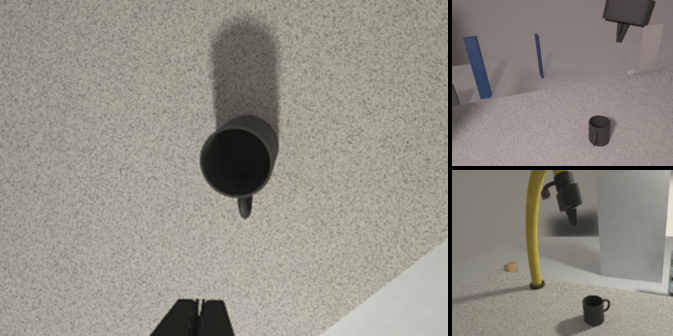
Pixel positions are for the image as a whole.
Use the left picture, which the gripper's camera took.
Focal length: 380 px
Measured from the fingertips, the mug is 15 in away.
